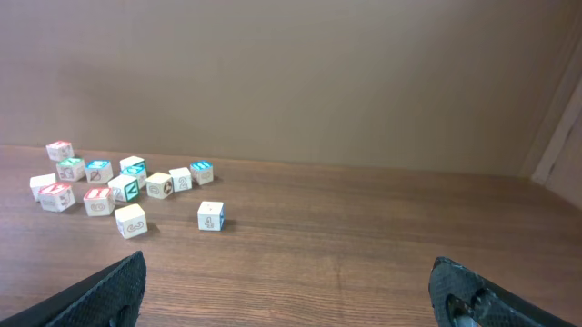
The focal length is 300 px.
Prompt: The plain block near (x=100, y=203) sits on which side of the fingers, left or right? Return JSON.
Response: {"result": "left"}

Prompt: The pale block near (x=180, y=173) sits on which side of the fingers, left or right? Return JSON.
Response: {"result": "left"}

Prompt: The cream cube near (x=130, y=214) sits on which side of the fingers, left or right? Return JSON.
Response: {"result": "left"}

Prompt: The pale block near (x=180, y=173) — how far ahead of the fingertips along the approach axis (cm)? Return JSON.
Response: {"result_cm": 37.1}

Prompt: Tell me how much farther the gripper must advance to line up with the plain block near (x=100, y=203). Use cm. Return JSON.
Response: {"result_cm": 28.1}

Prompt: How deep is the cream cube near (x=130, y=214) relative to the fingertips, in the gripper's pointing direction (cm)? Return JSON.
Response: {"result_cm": 24.7}

